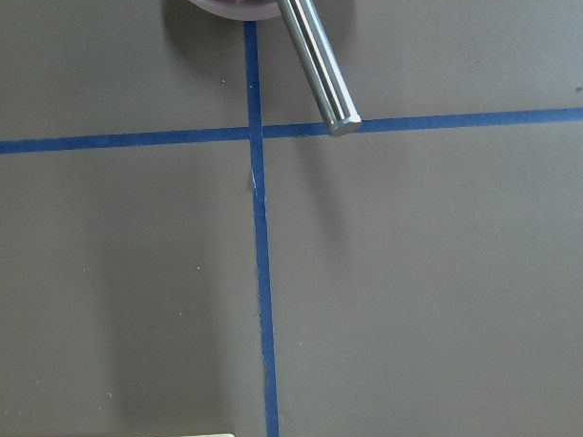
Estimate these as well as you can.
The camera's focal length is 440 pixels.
Q1. At what distance from the camera does the spot at pixel (6,406) appear?
A. 35.0 cm
B. 129.2 cm
C. 67.2 cm
A1. A. 35.0 cm

Q2. Guess how far the spot at pixel (362,332) is from the lens.
A. 35.0 cm
B. 55.6 cm
A2. A. 35.0 cm

Q3. In this picture, how far from the camera is the spot at pixel (475,322)?
A. 35.1 cm
B. 60.4 cm
A3. A. 35.1 cm

Q4. The spot at pixel (507,189) — depth?
A. 141.8 cm
B. 70.3 cm
C. 34.8 cm
A4. C. 34.8 cm

Q5. How far off is the spot at pixel (436,351) from whoever took this picture?
A. 90.9 cm
B. 35.1 cm
C. 146.3 cm
D. 56.5 cm
A5. B. 35.1 cm

Q6. Camera distance of the spot at pixel (310,280)?
A. 18.6 cm
B. 122.4 cm
C. 34.9 cm
D. 65.4 cm
A6. C. 34.9 cm

